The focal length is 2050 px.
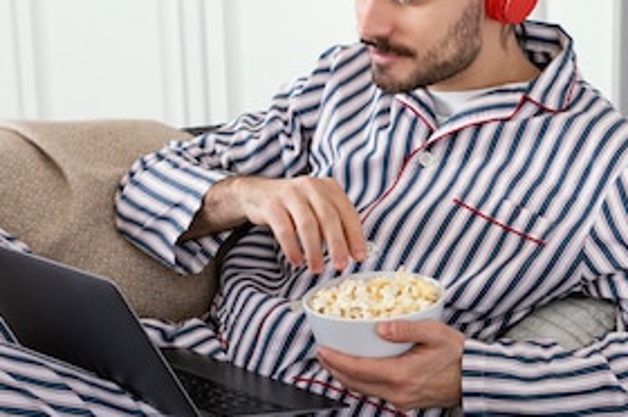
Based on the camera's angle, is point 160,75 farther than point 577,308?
Yes

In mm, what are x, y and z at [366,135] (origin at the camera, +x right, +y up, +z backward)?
(61, 84, -2367)

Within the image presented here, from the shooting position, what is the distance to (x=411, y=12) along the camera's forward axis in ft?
7.22

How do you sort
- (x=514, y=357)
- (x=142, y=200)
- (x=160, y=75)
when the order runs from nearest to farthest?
(x=514, y=357)
(x=142, y=200)
(x=160, y=75)

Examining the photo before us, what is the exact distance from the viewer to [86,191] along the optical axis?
2475 millimetres

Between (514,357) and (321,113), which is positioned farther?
(321,113)

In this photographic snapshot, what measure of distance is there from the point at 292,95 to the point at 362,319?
1.82ft

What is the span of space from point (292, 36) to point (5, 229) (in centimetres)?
158

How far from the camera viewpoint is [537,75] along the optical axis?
2331 mm

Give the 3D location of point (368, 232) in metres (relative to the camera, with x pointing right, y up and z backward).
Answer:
(0.06, -0.03, -2.28)

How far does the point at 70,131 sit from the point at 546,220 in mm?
675

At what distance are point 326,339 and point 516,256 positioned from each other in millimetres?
268

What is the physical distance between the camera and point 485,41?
7.43 feet

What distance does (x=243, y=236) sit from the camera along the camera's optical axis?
2.48m

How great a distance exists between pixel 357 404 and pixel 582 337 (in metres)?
0.24

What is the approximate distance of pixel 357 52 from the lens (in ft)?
8.03

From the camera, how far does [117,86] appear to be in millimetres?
4265

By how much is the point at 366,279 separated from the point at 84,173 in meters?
0.54

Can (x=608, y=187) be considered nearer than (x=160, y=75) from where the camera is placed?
Yes

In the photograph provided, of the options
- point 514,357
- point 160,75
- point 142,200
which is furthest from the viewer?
point 160,75

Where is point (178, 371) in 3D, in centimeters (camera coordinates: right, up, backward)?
(-15, -18, -225)

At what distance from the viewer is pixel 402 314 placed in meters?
2.00

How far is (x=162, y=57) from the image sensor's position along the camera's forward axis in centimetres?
418
